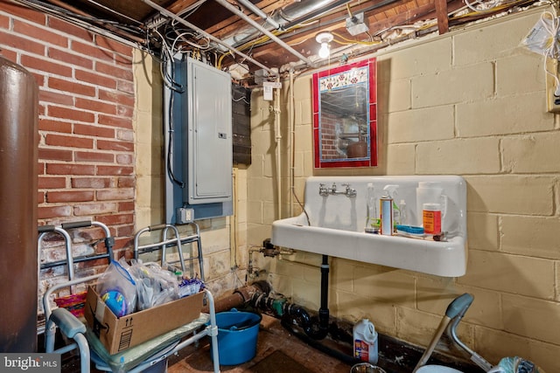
The plastic bag near (117, 289) has a depth from the camera of 3.4 ft.
Measured from the camera, the white pipe near (291, 141) sits behind the blue plastic bucket near (237, 336) by 1.1 ft.
The image puts the cardboard box near (137, 321) at a depth of 3.2 ft.
The blue plastic bucket near (237, 336) and the plastic bag near (117, 289) sit about 2.0 ft from each other.
The image puts the red brick near (39, 33) at a depth of 3.9 ft.
